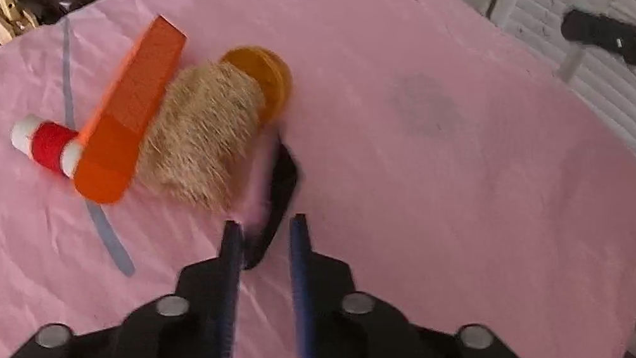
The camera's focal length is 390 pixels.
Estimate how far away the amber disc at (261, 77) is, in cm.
19.8
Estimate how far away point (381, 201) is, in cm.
17.0
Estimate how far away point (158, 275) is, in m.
0.15
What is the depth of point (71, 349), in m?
0.06
